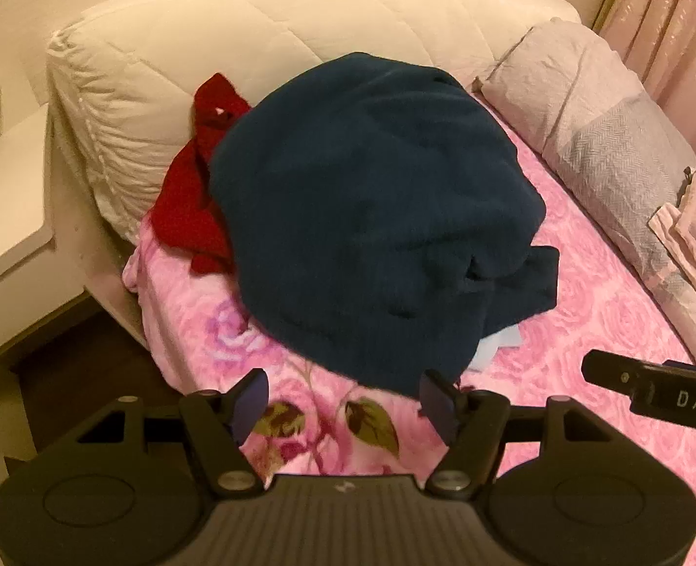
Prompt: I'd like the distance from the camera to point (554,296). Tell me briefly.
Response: Depth: 49.6 centimeters.

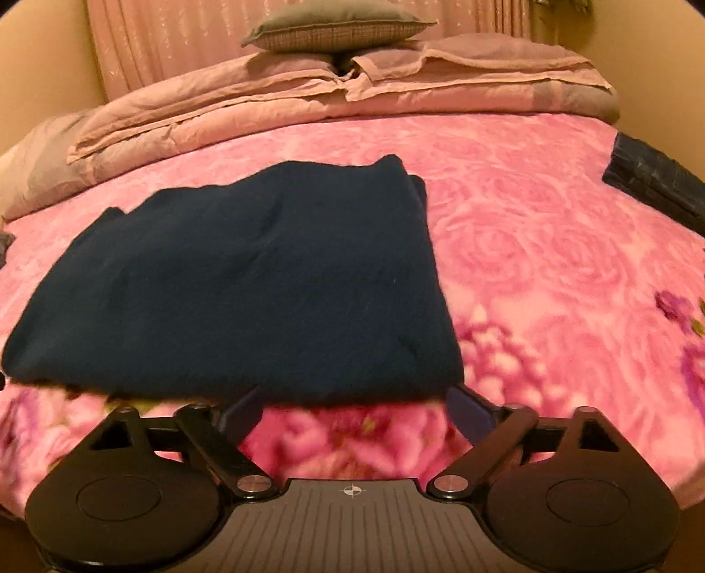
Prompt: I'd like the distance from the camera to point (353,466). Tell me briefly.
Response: Depth: 15.5 centimeters.

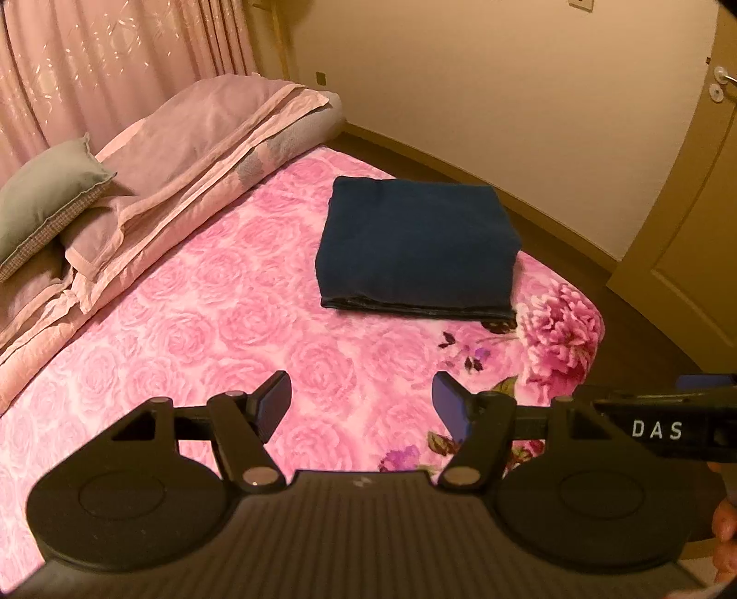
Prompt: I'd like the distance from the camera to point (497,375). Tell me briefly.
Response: Depth: 43.8 centimeters.

